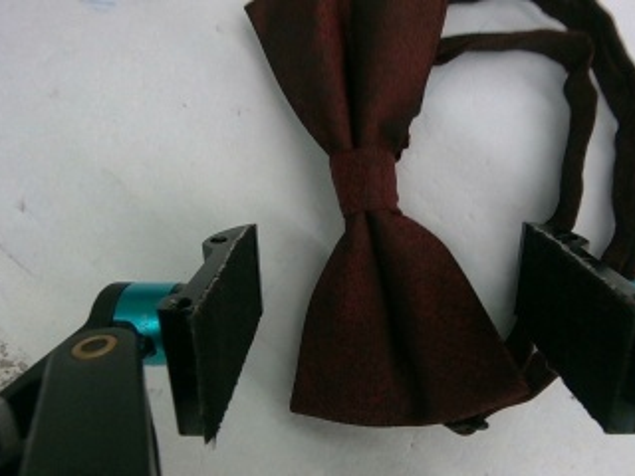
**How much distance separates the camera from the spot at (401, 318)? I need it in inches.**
3.4in

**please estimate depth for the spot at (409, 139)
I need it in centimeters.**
11.9cm

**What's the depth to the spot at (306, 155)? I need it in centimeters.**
12.3cm

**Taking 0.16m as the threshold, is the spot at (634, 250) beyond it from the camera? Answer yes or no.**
no

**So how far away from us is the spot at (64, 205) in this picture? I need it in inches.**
4.7in

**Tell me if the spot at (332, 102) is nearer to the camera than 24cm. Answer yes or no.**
yes

